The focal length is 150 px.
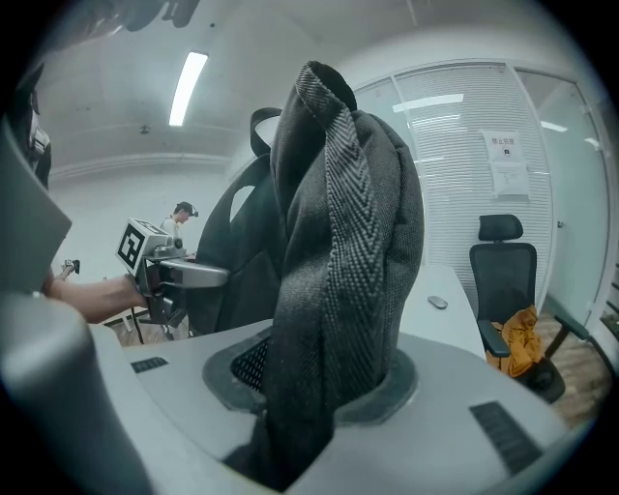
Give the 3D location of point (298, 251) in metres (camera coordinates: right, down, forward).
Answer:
(-0.006, 0.003, 0.072)

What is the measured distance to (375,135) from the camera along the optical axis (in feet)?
0.21

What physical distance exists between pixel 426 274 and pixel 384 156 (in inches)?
42.22

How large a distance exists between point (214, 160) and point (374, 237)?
3.64m

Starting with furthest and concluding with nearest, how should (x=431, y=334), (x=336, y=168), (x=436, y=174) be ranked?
1. (x=436, y=174)
2. (x=431, y=334)
3. (x=336, y=168)

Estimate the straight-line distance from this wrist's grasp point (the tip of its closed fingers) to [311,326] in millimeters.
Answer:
51

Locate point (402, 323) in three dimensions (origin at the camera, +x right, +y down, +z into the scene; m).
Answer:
(0.345, 0.290, 0.453)

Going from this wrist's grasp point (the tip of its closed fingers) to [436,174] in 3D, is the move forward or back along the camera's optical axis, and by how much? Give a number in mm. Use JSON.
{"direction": "forward", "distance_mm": 676}

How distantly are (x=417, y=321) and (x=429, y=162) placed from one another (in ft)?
3.45

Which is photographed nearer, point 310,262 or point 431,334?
point 310,262

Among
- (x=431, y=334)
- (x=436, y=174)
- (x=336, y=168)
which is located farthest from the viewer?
(x=436, y=174)

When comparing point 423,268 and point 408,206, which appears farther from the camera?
point 423,268

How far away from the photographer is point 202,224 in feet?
8.38

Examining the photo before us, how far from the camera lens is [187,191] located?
235.4 cm

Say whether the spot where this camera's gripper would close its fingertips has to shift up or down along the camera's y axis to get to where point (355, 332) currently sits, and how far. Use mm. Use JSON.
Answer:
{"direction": "up", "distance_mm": 20}

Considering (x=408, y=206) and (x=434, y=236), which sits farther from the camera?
(x=434, y=236)

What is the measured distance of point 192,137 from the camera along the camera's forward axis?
2.15 metres

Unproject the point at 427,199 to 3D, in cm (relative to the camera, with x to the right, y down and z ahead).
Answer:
(84.7, -33.5, 86.9)

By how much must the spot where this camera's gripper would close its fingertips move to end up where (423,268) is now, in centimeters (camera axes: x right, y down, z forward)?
(83.8, 11.3, 80.7)

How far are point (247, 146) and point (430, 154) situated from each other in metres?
2.60

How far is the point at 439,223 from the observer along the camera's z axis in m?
0.85

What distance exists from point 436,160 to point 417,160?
142 millimetres

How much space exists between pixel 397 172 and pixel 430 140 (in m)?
1.29

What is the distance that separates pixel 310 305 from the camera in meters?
0.06

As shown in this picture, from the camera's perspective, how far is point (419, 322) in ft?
1.41

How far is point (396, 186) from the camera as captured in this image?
0.207 feet

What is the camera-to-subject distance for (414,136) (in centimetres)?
79.9
